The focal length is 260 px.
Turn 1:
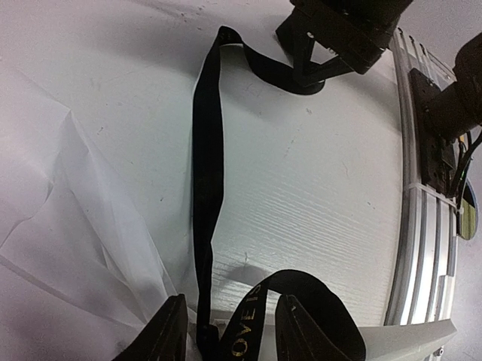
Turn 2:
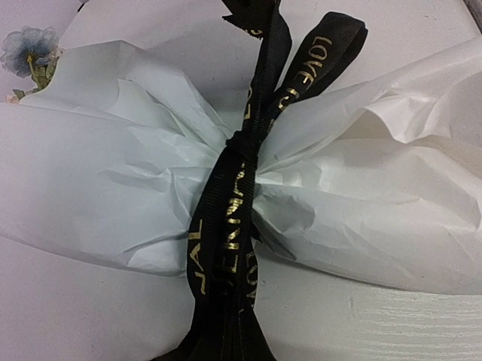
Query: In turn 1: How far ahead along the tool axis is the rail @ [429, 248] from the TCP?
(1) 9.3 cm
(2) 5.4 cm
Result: (1)
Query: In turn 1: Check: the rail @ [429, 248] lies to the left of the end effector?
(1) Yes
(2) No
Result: (2)
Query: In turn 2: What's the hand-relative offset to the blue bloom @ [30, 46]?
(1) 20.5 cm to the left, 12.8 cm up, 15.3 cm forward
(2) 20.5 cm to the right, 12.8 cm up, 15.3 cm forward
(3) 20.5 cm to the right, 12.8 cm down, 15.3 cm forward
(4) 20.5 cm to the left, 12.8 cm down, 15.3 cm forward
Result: (1)
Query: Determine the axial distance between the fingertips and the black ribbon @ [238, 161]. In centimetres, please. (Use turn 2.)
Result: 2.6 cm
